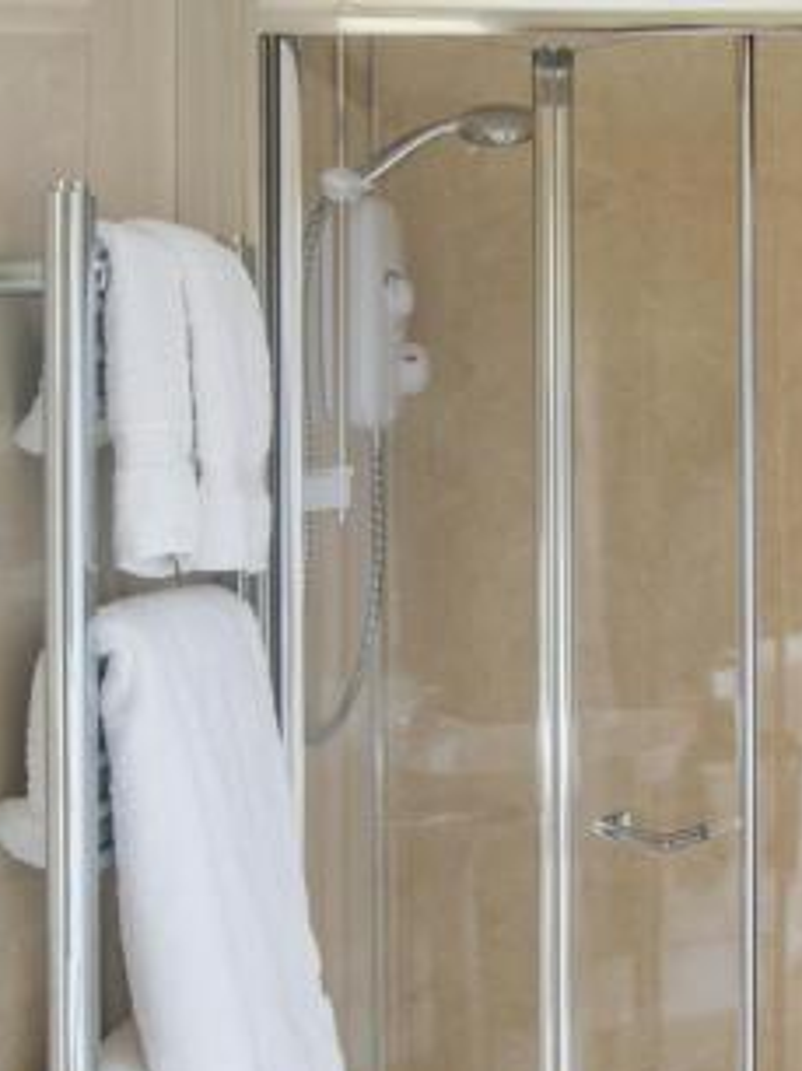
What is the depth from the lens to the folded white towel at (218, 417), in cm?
132.9
